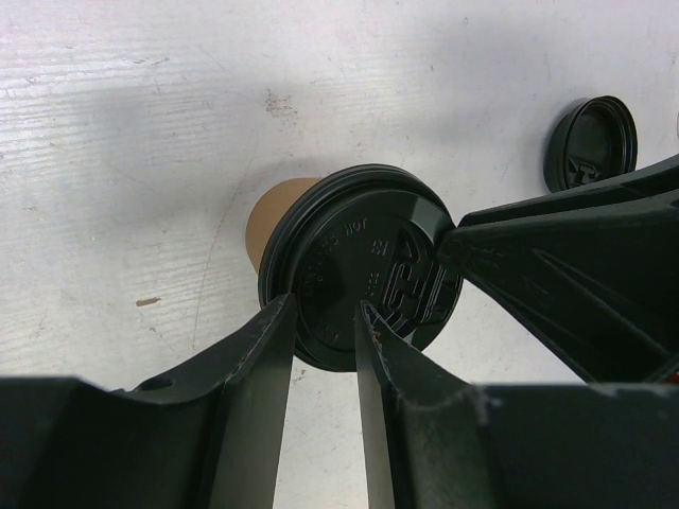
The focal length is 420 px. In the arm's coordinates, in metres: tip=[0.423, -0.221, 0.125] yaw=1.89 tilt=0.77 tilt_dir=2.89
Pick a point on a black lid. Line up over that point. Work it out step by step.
Black lid: at (354, 241)
Going straight down, the gripper lands at: (313, 299)
Offset right in the image ~ 0.016 m
Offset up in the image ~ 0.021 m
Image right, in the arm's axes = (cos(yaw), sin(yaw)) = (cos(1.89), sin(1.89)) = (-0.314, 0.949)
Image up, in the arm's axes = (-sin(yaw), cos(yaw)) = (-0.949, -0.314)
Move = offset right * image right + offset up * image up = 0.016 * (-0.314, 0.949) + 0.021 * (-0.949, -0.314) = (-0.025, 0.009) m
Target = tip + move = (0.423, -0.221) + (-0.025, 0.009) = (0.398, -0.212) m
Distance to move = sqrt((-0.025)**2 + 0.009**2) = 0.027 m
Lined up before the move (within 0.02 m)? 0.027 >= 0.02, so no
